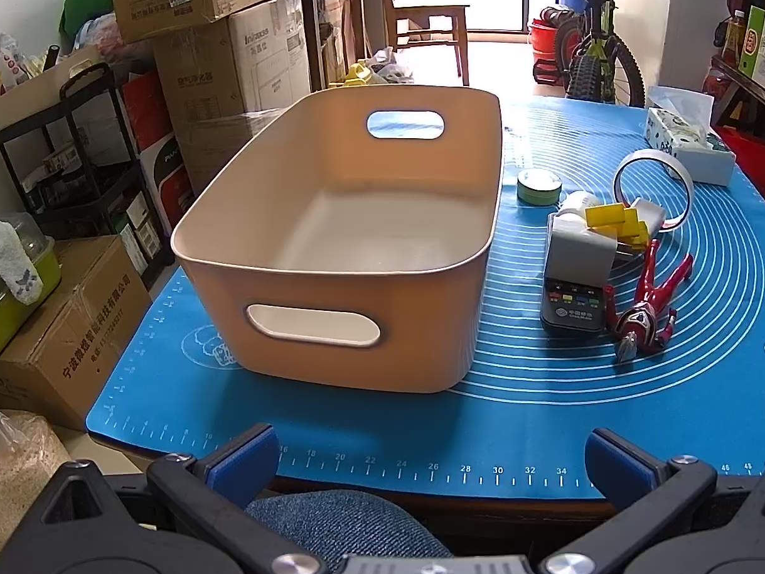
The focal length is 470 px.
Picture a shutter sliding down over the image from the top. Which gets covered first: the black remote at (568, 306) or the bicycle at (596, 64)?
the bicycle

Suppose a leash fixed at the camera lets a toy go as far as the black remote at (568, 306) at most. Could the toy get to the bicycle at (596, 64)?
no

